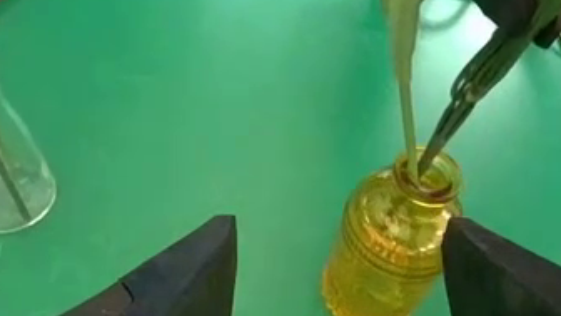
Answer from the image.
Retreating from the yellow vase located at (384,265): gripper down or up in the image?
Up
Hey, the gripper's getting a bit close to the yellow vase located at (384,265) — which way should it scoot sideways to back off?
Left
